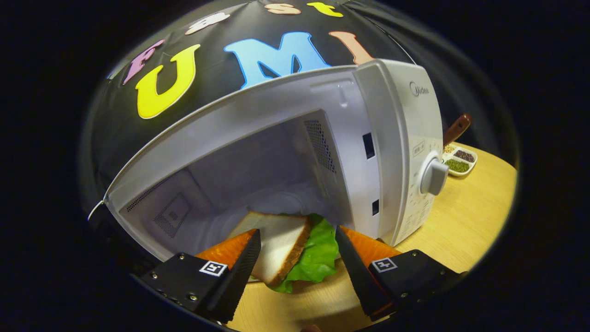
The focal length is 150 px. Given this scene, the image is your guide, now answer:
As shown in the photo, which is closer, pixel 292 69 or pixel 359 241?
pixel 359 241

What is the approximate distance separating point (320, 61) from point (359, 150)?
1.741ft

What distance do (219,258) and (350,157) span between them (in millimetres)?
135

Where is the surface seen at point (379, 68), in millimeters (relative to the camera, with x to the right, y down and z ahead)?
(54, -75, 63)

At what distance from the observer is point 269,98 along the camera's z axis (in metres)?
0.081

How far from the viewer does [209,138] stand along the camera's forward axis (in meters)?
0.081

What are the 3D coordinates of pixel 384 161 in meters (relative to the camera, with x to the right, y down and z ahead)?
(0.078, -0.008, 0.114)

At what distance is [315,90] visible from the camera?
0.086 m

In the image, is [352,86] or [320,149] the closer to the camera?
[352,86]

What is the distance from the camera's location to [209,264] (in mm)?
62

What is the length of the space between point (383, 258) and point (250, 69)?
22.67 inches

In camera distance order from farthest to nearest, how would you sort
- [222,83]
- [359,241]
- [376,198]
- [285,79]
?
[222,83] → [376,198] → [359,241] → [285,79]

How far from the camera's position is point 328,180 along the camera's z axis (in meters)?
0.171

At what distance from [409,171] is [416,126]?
41 millimetres

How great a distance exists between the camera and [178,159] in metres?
0.080

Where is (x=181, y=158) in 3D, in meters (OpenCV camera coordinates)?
(-0.080, -0.008, 0.080)

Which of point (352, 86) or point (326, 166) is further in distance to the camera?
point (326, 166)

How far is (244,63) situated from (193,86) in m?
0.194

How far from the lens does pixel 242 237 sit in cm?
12.1

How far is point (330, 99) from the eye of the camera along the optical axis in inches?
3.58

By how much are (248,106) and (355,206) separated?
13.6cm

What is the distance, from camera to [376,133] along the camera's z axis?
4.25 inches

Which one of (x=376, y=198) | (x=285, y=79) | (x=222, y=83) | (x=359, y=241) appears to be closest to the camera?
(x=285, y=79)
